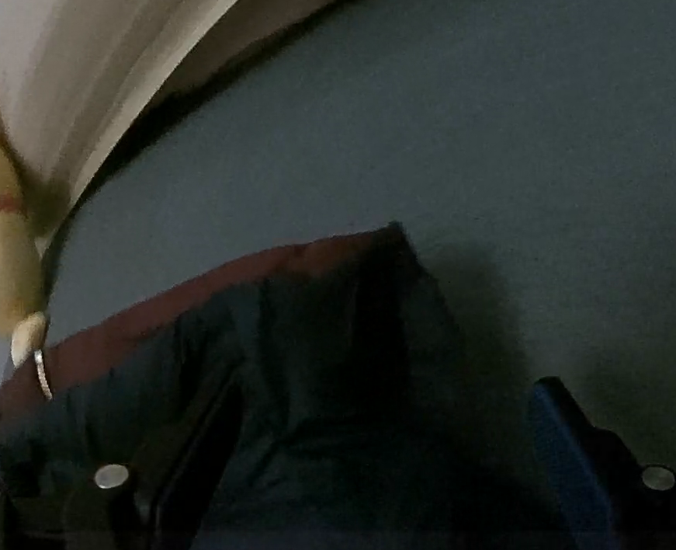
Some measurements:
What distance is there between the spot at pixel 546,68 and the spot at pixel 320,143? I need it in centimetres. Just the number.
13.3

Of the two, the spot at pixel 546,68 and the spot at pixel 424,71, which is closest to the camera?
spot at pixel 546,68

For the log: distance between the spot at pixel 83,311 and the spot at pixel 587,109? I need it in centimetres. Just the number.
45.6

Guess how far the spot at pixel 83,311 is from the lens. I need it in centimetres. Just the number.
43.0

For this image, determine the depth of the spot at pixel 587,109. I need it in centimetres. Just the number.
15.2

Which is nearest the camera out of the spot at pixel 320,143 and the spot at pixel 657,439?
spot at pixel 657,439

Estimate depth: the spot at pixel 537,56. I need it in centimetres. Just the number.
17.9

